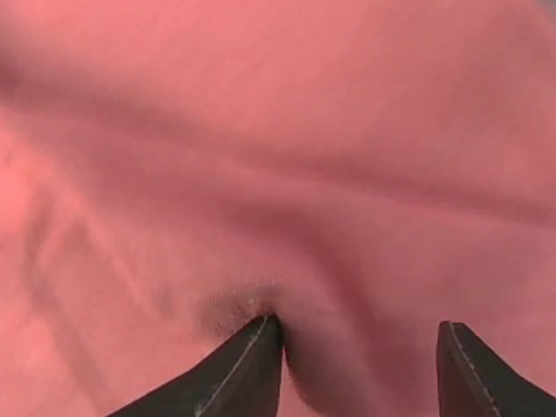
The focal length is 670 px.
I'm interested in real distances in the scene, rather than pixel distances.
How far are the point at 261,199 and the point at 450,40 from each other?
0.202 ft

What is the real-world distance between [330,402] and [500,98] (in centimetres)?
8.8

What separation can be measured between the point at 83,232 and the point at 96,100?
0.032m

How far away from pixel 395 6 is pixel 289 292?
75mm

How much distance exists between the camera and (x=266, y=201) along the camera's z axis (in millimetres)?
166

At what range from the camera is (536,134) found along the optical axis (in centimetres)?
16.8

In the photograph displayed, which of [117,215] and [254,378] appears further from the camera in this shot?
[117,215]

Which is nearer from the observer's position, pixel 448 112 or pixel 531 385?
pixel 531 385

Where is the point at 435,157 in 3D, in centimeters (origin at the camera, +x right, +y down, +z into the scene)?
(4.0, -1.3, 16.9)

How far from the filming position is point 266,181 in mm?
167

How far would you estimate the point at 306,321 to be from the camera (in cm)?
16.0

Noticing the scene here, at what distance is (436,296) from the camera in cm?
16.7

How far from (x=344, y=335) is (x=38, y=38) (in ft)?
0.332

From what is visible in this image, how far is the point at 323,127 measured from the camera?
169 millimetres

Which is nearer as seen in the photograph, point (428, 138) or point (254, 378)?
point (254, 378)

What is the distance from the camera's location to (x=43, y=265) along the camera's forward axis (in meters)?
0.171

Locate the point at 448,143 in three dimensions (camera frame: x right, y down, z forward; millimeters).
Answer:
(44, -17, 169)

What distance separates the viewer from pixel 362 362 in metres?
0.166

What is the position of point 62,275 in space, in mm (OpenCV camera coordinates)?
(-52, 17, 171)

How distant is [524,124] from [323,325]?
73 millimetres

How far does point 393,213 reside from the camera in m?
0.167
